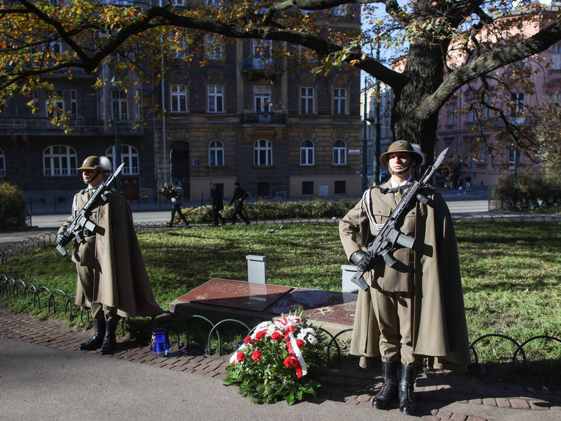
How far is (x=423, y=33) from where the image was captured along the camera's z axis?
8.48 meters

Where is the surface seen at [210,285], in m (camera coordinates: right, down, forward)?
(-0.96, 1.04, 6.95)

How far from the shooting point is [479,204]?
96.1 feet

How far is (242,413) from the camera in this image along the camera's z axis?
4.06 meters

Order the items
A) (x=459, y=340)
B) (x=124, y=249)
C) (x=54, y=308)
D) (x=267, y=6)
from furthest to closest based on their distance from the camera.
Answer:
(x=267, y=6), (x=54, y=308), (x=124, y=249), (x=459, y=340)

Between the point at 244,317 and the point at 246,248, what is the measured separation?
6.23 m

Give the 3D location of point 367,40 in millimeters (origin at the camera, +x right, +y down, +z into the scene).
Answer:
(1497, -2918, 8711)

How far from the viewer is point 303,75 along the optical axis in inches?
1314

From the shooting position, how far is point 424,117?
364 inches

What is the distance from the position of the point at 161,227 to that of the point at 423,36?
11.1 metres

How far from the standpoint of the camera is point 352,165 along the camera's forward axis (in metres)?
36.5

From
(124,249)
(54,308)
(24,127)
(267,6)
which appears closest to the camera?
(124,249)

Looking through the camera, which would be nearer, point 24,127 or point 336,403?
point 336,403

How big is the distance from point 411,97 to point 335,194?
2664cm

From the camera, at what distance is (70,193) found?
32177 mm

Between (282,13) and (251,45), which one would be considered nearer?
(282,13)

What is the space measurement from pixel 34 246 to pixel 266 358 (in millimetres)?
10759

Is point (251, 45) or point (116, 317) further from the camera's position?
point (251, 45)

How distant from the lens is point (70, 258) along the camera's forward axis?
10.8 meters

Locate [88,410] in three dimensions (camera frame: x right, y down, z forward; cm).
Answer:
(-159, 165, 415)

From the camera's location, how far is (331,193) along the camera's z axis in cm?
3628

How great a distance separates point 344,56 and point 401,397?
564cm

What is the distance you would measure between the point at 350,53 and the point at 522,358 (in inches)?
215
